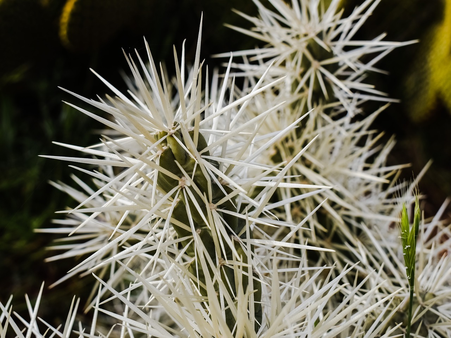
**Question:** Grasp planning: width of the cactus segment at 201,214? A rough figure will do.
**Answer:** 1 inch

